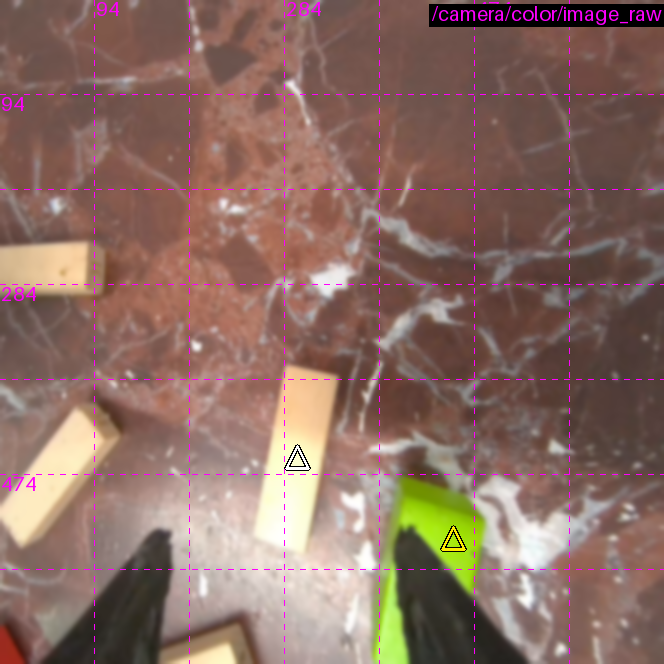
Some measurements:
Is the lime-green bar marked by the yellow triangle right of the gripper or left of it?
right
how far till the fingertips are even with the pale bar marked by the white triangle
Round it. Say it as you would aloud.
seven centimetres
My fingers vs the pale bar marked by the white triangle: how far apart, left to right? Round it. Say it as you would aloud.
right by one centimetre
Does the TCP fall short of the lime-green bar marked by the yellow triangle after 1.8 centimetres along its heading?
yes
